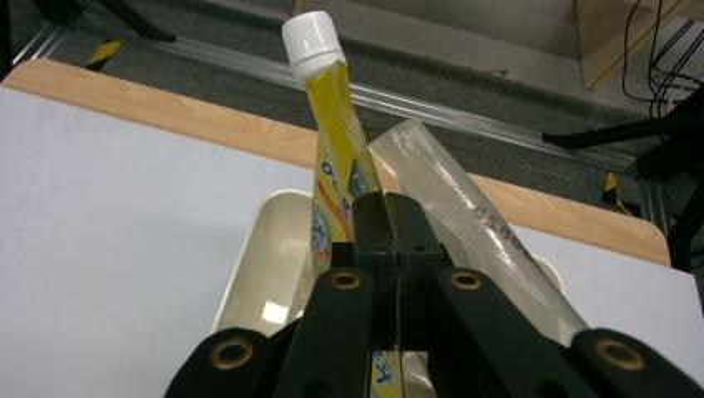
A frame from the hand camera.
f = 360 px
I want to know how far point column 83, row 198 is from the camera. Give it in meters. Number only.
0.345
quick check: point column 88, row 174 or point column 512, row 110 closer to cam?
point column 88, row 174
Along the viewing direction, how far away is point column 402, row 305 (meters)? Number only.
0.081
